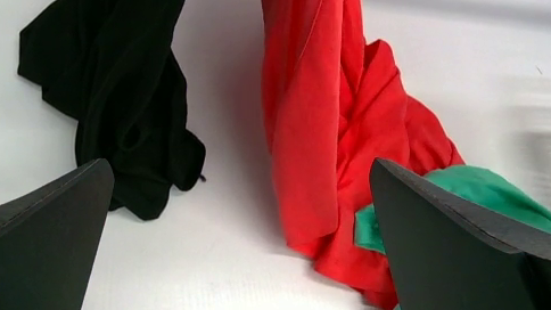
Operator: How far does the TCP still need to travel forward to reach the level of the cloth @ (97,49) in centimetres?
Robot: 20.3 centimetres or so.
Operator: Left of the end effector or right of it, where's the cloth @ (97,49)?
Robot: Should be left.
